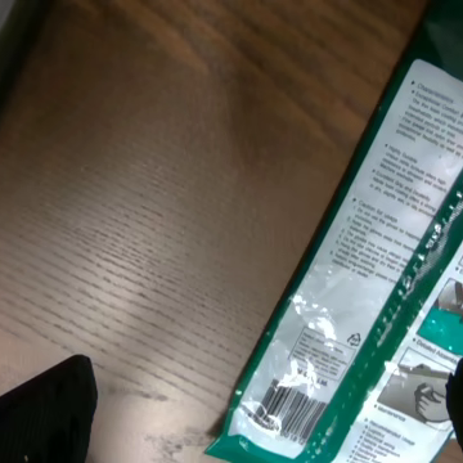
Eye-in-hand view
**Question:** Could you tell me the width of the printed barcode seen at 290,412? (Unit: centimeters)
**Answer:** Probably around 3.6 cm.

